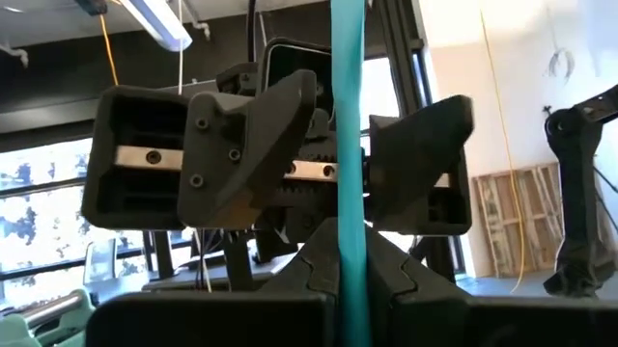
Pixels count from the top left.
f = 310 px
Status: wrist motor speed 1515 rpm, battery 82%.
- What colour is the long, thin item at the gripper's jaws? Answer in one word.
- Teal
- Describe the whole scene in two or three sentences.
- A black robot gripper with chunky jaws fills the middle of the view, with a long, thin, brightly coloured item running upright in front of it. Behind it is a room with large bright windows, a dark beam, hanging cables and a pale wall. Part of a black mechanical arm is visible on the right, near a wooden slatted structure.
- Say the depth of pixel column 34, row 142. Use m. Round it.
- approximately 3.1 meters
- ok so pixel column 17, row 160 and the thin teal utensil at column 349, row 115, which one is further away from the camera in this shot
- pixel column 17, row 160
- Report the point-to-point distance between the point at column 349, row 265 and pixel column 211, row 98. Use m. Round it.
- approximately 0.1 meters
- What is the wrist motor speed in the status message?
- 1515 rpm
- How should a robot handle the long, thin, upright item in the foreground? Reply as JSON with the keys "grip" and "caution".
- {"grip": "close the jaws gently around its narrow sides", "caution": "avoid squeezing hard or bending it, as its stiffness is unknown"}
